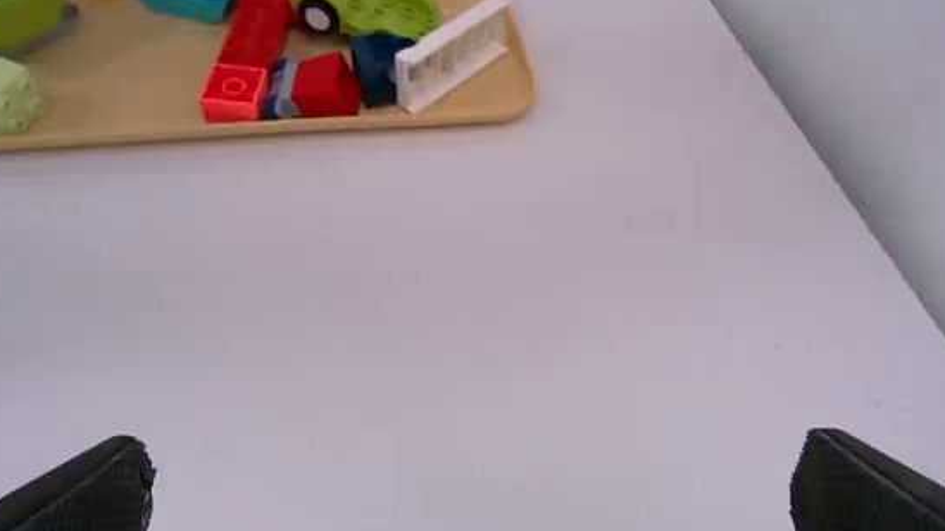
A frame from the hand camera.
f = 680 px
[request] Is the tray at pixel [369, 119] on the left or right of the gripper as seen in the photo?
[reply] Left
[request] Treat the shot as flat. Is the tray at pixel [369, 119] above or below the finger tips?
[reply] Above
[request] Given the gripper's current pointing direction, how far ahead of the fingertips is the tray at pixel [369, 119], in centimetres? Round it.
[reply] 33 cm
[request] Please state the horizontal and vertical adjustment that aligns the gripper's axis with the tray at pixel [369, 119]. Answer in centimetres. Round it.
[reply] Left by 6 cm, down by 5 cm
